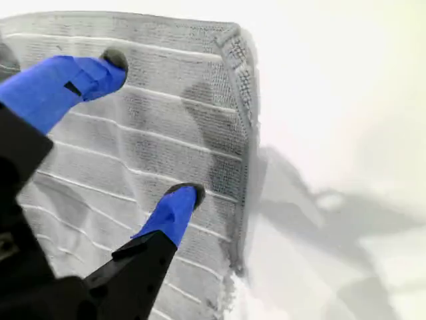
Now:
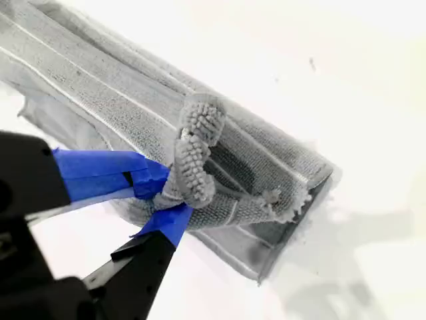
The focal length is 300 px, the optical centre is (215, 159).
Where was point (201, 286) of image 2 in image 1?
out of view
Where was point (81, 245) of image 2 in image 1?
out of view
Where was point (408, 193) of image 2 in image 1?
out of view
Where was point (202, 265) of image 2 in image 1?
out of view
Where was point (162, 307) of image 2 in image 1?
out of view
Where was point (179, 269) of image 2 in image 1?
out of view
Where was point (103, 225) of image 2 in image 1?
out of view
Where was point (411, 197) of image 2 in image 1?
out of view
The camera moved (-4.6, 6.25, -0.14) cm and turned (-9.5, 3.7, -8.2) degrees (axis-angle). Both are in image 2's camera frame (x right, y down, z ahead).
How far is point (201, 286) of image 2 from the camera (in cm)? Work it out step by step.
In image 1: out of view, so can't triangulate
Depth ~ 22.1 cm
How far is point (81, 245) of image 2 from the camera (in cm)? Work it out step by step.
In image 1: out of view, so can't triangulate
Depth ~ 30.8 cm
